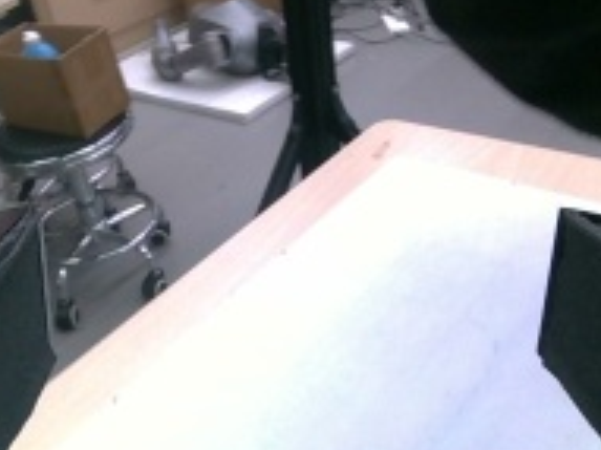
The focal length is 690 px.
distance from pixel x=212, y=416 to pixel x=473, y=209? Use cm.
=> A string stretched from pixel x=212, y=416 to pixel x=473, y=209 would measure 31.7 cm.
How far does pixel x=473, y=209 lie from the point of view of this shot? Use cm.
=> Relative to the camera, pixel x=473, y=209 sits at a depth of 64.4 cm.
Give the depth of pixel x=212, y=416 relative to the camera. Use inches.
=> The camera sees pixel x=212, y=416 at a depth of 18.3 in.
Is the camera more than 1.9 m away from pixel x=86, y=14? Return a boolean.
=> True
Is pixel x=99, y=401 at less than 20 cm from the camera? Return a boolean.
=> False
